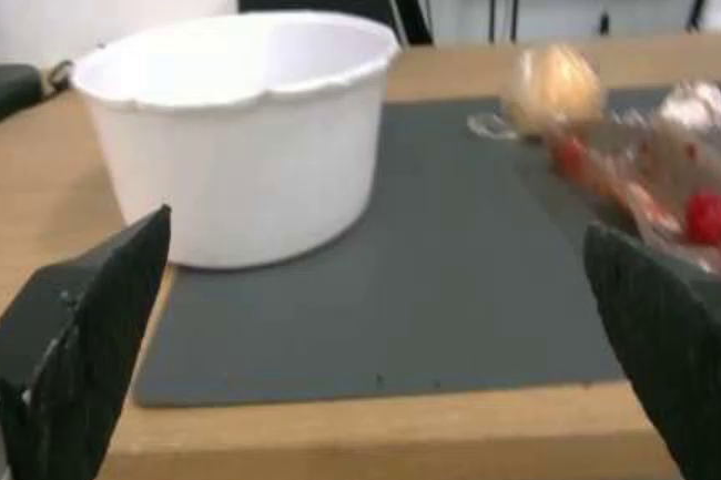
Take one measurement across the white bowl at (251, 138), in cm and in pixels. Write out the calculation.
Real size ≈ 18.1 cm
Opposite edges: (106, 161), (379, 119)
Size in the image = √((379 − 106)² + (161 − 119)²) = 276 px
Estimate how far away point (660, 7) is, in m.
2.917
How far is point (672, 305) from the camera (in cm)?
9.7
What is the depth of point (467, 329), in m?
0.308
